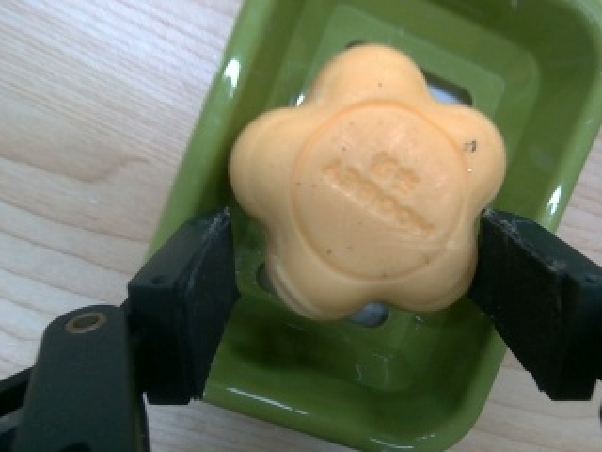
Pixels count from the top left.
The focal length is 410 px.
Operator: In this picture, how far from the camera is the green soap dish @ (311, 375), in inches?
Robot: Its depth is about 4.6in.
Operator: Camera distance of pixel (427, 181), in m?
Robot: Roughly 0.073m.
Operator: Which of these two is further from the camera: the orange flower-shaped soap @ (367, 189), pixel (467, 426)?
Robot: Pixel (467, 426) is the farther one.
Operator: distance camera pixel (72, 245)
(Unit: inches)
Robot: Estimated at 5.2in.
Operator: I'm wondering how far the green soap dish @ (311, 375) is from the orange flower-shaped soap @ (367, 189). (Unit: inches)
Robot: I'd say 2.6in.
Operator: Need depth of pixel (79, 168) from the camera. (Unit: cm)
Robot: Estimated at 13.1cm.
